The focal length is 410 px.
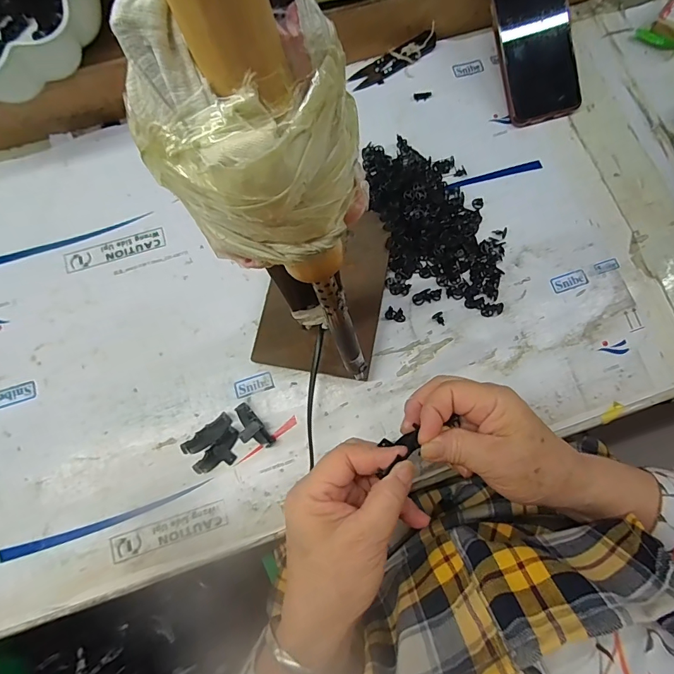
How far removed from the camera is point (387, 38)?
16.06 inches

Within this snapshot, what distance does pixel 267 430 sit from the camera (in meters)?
0.355

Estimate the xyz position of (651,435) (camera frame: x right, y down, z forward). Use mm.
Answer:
(944, 294, 1127)

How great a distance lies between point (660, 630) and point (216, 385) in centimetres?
32.9

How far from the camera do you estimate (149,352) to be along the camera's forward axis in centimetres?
38.1

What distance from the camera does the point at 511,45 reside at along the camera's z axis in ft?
1.227

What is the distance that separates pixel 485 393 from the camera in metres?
0.262

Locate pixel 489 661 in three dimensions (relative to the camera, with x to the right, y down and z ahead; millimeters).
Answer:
(75, 156, 195)

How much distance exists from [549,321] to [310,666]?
305 mm

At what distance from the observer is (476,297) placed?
0.353 meters

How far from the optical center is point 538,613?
0.200 m

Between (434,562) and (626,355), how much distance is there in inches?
9.49

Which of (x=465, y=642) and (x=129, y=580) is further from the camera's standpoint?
(x=129, y=580)

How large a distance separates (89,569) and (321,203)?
1.205 ft

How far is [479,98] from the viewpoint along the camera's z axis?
40.8cm

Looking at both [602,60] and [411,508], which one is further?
[602,60]

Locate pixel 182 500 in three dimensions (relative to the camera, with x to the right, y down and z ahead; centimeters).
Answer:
(-12.3, 13.2, 35.4)

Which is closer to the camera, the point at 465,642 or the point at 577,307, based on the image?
the point at 465,642

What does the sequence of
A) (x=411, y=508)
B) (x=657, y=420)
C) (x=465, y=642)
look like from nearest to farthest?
(x=465, y=642)
(x=411, y=508)
(x=657, y=420)

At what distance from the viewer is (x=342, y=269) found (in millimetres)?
368

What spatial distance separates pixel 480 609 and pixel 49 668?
62.5 centimetres

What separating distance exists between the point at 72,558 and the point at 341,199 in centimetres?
37.4

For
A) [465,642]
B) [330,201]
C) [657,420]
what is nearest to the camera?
[330,201]
